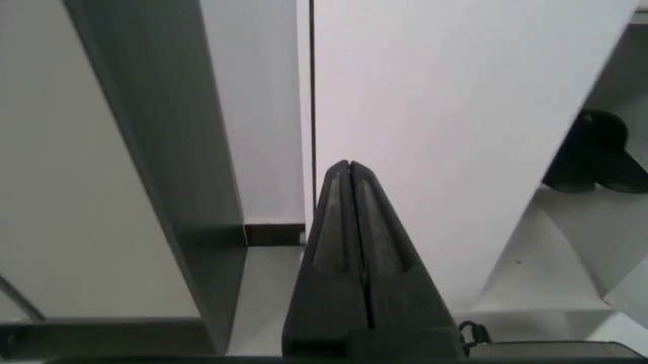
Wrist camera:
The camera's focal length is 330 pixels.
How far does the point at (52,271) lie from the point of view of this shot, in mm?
500 mm

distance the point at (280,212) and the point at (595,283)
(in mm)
679 mm

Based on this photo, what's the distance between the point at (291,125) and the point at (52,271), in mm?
466 mm

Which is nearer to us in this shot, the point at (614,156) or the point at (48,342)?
the point at (614,156)

